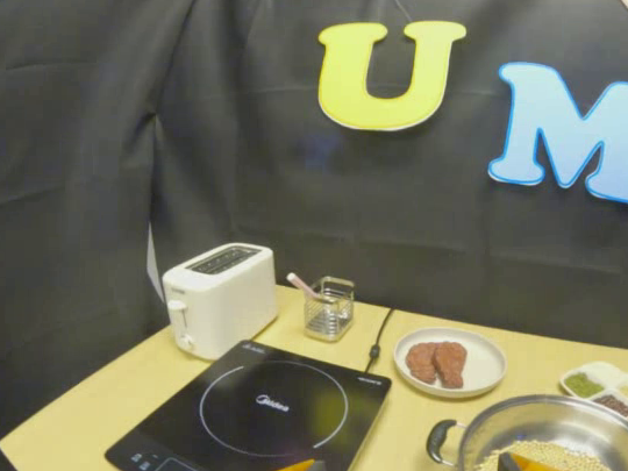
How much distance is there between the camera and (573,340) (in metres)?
0.69

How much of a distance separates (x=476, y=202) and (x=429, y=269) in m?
0.21

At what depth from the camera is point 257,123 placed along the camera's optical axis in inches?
37.03

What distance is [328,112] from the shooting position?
839 millimetres

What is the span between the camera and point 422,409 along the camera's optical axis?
50.2 centimetres

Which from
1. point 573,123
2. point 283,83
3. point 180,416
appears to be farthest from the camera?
point 283,83

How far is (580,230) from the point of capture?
646 mm

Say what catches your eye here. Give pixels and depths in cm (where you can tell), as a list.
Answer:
- white toaster (220, 297): 62.9 cm
- black cooktop (249, 420): 43.0 cm
- white plate (448, 362): 59.3 cm
- small glass (330, 308)

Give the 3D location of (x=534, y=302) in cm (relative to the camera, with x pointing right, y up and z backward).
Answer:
(49.7, -16.7, -72.2)

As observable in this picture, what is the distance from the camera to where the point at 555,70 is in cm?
59.7

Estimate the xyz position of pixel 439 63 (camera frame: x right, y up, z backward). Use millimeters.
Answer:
(238, 435, -698)

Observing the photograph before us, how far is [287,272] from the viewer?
1003 millimetres

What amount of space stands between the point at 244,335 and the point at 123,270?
1.796 feet

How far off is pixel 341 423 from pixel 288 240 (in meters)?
0.62

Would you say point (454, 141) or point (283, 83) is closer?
point (454, 141)

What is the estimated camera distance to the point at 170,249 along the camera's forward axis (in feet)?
3.79

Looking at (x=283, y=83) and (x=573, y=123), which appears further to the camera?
(x=283, y=83)

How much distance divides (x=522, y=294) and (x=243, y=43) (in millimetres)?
1049
